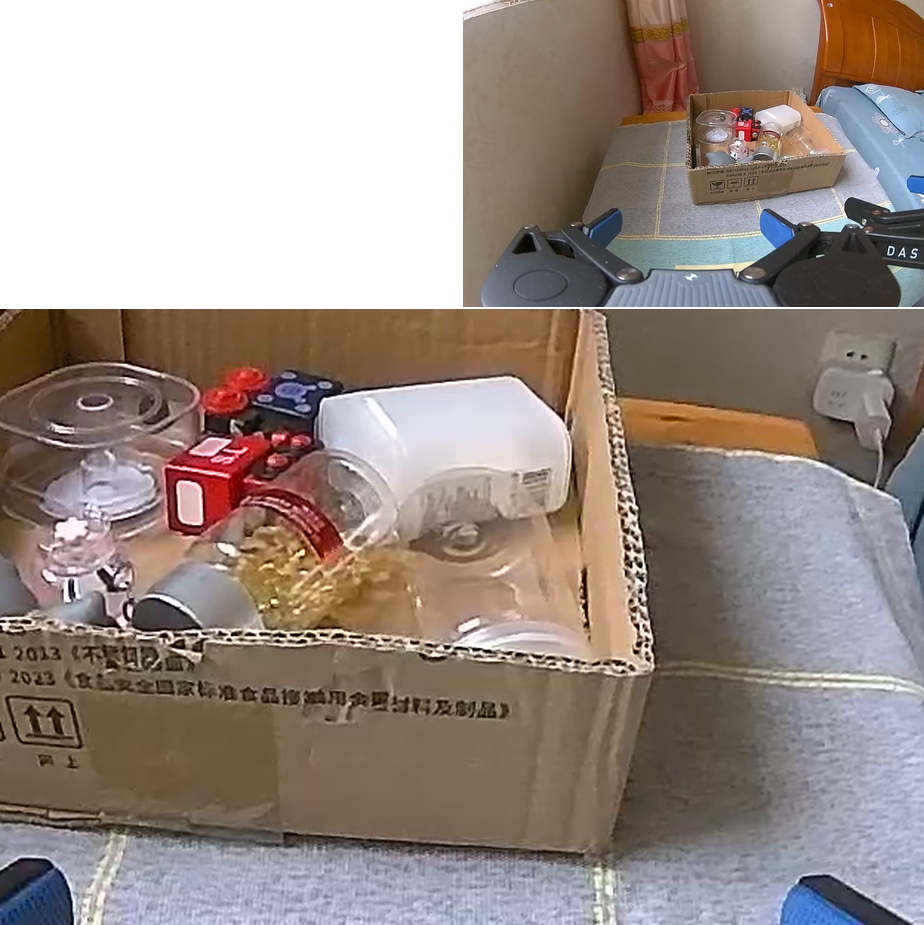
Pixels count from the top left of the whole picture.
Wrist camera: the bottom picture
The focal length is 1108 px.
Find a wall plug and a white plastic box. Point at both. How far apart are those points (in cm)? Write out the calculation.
Wall plug: pixel (855, 377), depth ≈ 118.2 cm
White plastic box: pixel (455, 451), depth ≈ 40.7 cm
Offset in the image plane ≈ 52.6 cm
Depth offset = 118.2 - 40.7 = 77.5 cm
Straight-line distance = sqrt(offset in the image plane^2 + depth offset^2) = sqrt(52.6^2 + 77.5^2) = 93.7 cm
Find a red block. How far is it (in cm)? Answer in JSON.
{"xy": [211, 481], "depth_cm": 39.6}
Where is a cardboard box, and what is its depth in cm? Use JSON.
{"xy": [233, 747], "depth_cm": 30.2}
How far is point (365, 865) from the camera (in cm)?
32.6
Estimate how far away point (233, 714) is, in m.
0.294
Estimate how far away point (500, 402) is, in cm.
43.1
